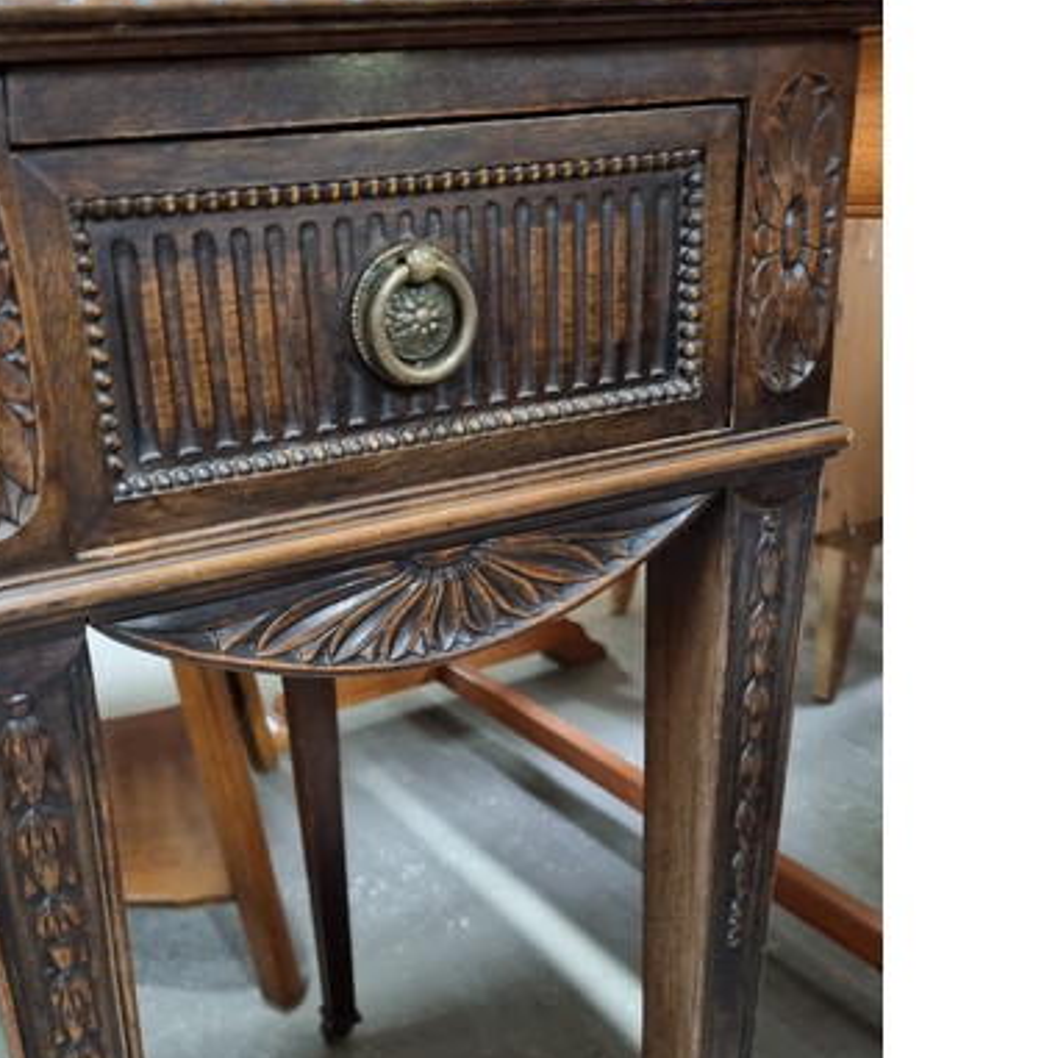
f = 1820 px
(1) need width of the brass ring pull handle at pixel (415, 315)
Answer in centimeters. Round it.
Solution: 5 centimeters
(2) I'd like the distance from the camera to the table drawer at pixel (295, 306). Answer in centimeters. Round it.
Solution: 72 centimeters
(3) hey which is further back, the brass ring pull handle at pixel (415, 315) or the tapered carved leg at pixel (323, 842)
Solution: the tapered carved leg
